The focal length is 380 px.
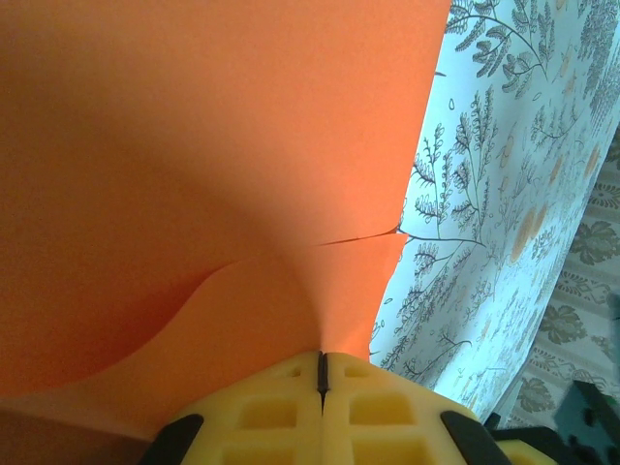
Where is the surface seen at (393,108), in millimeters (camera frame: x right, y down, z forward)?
(18, -28, 84)

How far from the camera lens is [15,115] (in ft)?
0.12

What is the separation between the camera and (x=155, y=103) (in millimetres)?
46

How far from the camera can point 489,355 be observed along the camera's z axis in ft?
0.99

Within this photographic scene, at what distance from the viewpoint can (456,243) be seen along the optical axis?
5.87 inches

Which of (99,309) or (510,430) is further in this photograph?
(510,430)

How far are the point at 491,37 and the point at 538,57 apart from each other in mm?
56

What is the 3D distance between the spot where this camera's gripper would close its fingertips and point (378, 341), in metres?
0.03

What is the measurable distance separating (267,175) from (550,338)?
691 mm

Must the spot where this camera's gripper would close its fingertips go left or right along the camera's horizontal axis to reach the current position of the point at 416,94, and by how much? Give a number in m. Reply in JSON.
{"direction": "right", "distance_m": 0.023}

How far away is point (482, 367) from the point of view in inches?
11.72

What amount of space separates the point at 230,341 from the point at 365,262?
41mm

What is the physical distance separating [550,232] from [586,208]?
286 millimetres

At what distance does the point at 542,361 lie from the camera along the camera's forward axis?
0.62 m

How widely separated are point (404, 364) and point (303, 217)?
10.1cm

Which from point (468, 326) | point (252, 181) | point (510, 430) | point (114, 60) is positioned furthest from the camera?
point (468, 326)

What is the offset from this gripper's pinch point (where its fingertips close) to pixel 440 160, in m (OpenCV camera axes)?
(0.036, -0.056, 0.019)

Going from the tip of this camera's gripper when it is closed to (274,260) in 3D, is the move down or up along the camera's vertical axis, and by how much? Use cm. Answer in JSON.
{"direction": "up", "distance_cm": 2.9}

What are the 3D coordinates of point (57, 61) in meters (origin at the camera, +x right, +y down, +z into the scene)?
(-0.026, -0.017, 0.037)

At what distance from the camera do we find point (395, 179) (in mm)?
95

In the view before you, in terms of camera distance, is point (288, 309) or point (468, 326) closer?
point (288, 309)

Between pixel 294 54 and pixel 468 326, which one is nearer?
pixel 294 54

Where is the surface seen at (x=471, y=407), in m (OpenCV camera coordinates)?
(0.135, 0.149, 0.319)

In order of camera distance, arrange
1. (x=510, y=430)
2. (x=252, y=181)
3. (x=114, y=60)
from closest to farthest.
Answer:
(x=114, y=60) < (x=252, y=181) < (x=510, y=430)

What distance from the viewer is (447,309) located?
168 mm

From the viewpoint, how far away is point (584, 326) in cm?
57.0

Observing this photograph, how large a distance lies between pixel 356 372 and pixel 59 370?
5.3 cm
